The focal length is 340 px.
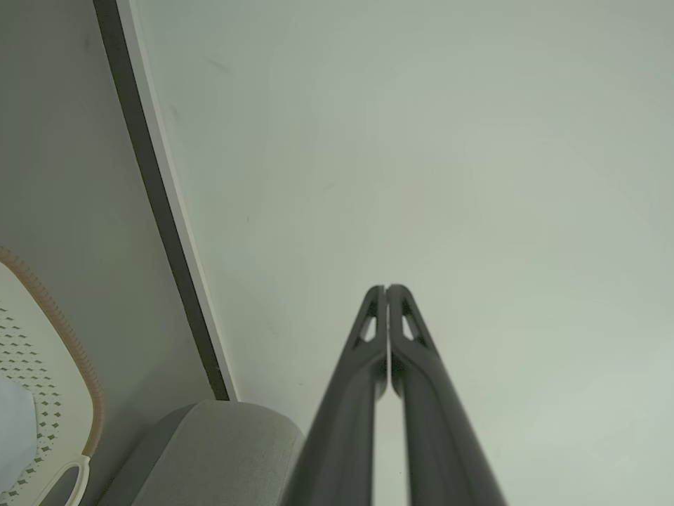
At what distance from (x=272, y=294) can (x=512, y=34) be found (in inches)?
26.65

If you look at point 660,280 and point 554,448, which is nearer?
point 660,280

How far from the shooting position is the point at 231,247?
76.2 centimetres

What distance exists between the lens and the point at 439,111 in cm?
58.5

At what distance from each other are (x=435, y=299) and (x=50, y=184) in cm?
70.2

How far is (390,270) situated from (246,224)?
31.4 cm

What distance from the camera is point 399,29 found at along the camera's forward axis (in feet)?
1.779

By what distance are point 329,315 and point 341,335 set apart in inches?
2.54

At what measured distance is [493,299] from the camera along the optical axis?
2.393ft

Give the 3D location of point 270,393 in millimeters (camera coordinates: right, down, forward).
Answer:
(-180, 388, 949)

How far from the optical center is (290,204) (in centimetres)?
69.8

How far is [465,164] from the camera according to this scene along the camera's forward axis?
2.018 ft

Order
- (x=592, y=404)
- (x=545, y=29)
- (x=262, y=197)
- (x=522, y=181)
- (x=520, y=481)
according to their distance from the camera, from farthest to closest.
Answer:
(x=520, y=481) → (x=592, y=404) → (x=262, y=197) → (x=522, y=181) → (x=545, y=29)

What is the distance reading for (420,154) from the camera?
62.0 centimetres

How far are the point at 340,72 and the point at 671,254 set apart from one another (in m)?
0.754

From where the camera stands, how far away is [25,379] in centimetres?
41.6

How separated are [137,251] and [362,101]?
0.516 metres

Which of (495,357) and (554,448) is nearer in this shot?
(495,357)

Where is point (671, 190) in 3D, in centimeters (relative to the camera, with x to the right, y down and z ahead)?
(63.9, -12.3, 57.0)

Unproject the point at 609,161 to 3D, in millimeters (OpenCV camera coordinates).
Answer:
(500, -171, 571)

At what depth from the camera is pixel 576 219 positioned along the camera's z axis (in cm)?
62.5

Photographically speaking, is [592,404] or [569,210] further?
[592,404]

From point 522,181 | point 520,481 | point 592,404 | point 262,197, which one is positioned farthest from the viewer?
point 520,481
